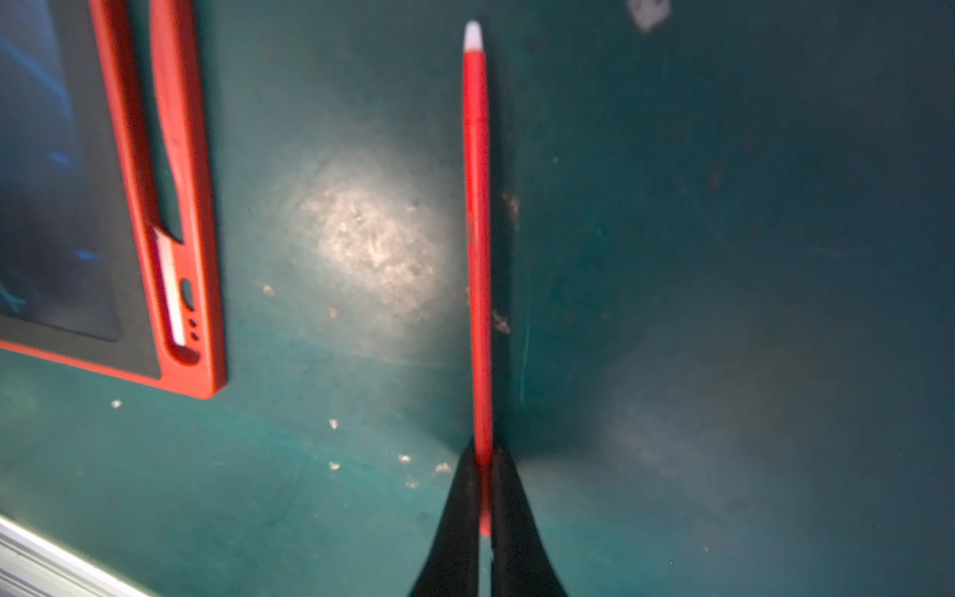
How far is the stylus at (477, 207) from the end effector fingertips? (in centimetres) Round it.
7

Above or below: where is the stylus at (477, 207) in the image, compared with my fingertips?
above

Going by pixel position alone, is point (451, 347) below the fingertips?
no

